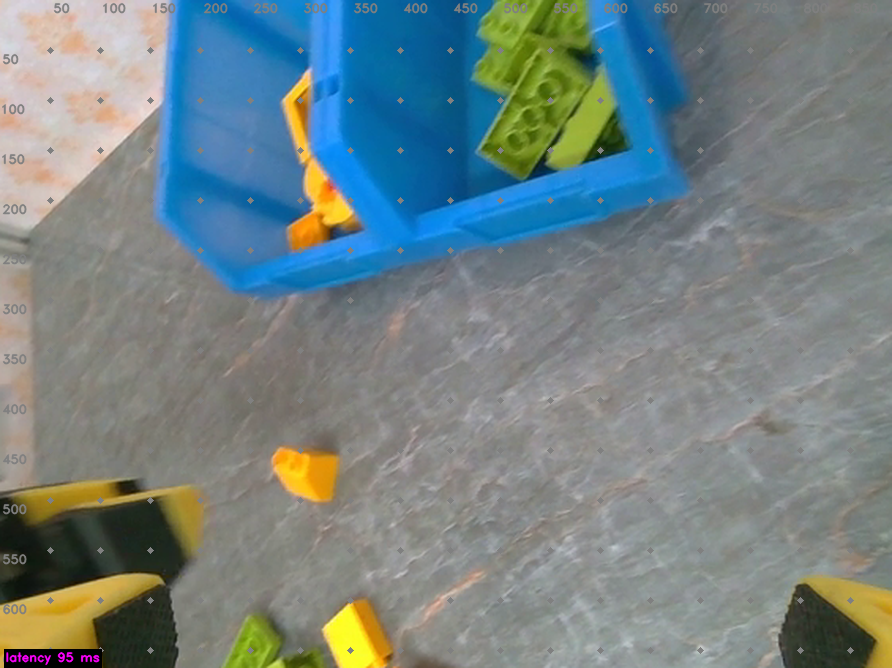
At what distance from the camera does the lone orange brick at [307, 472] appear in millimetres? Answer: Roughly 406 millimetres.
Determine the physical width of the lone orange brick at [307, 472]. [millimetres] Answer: Roughly 43 millimetres.
